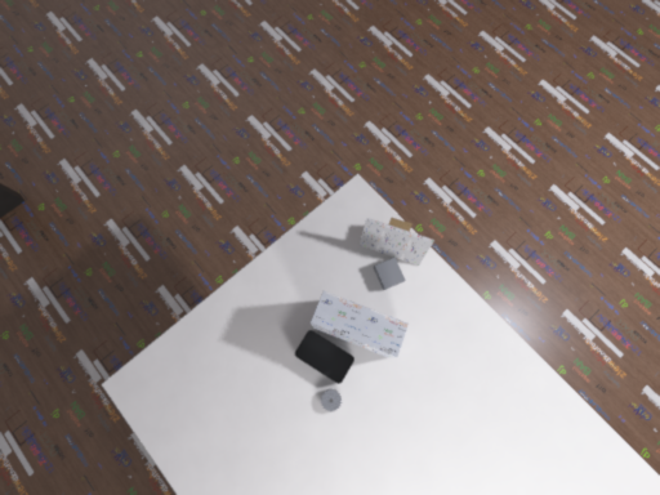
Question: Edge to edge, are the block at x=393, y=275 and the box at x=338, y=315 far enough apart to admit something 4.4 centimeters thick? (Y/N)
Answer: Y

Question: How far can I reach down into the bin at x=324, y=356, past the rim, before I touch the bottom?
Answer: 2.7 centimeters

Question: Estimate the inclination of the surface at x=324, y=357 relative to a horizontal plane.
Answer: 0°

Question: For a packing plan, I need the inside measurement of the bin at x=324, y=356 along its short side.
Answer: 5.9 centimeters

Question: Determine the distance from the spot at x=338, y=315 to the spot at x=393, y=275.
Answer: 17.9 centimeters

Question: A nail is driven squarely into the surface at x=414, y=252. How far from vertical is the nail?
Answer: 75°

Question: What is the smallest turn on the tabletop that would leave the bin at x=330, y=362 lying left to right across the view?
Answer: 31°

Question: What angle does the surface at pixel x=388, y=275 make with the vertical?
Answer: 89°

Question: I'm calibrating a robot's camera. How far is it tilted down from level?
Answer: 74°

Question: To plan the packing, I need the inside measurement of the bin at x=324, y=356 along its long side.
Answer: 10.9 centimeters

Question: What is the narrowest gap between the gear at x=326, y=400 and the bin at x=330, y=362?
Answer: 1.3 centimeters

